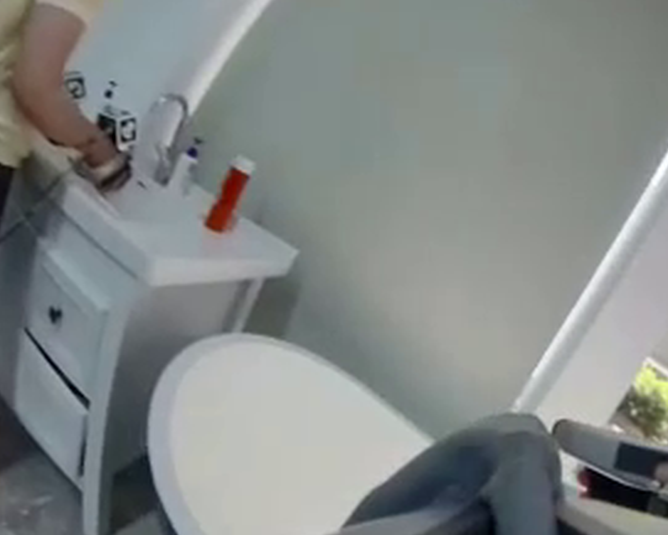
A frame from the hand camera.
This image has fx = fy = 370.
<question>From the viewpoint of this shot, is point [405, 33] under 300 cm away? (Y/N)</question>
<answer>Y</answer>
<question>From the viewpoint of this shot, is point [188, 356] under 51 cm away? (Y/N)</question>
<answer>N</answer>
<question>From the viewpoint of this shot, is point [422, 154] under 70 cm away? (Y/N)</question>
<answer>N</answer>
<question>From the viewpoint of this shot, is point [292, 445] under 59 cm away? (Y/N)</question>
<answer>N</answer>
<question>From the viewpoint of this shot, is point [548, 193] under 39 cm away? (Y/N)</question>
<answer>N</answer>
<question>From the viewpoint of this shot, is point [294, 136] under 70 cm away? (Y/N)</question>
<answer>N</answer>
